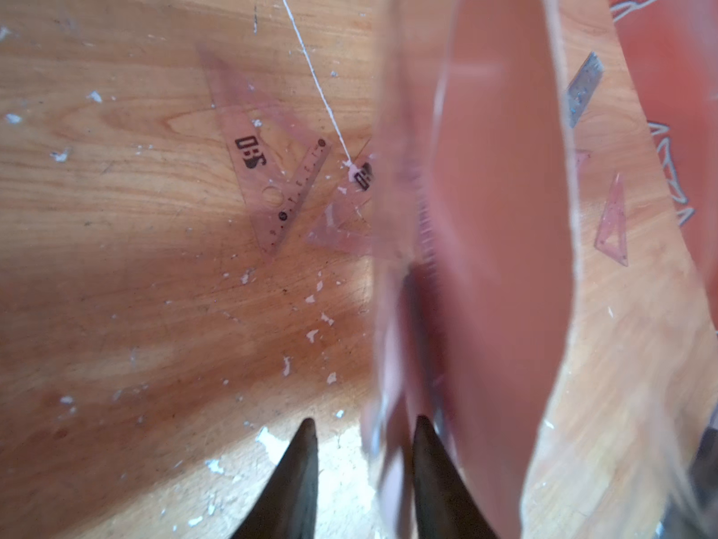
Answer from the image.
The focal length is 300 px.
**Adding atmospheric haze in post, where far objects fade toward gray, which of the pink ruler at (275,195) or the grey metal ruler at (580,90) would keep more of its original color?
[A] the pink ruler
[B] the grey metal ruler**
[A]

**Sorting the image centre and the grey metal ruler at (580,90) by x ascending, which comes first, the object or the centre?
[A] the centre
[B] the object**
[A]

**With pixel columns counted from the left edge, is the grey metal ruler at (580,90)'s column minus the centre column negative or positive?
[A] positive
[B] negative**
[A]

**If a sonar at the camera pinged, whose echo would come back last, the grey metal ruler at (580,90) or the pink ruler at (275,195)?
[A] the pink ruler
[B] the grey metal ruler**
[B]

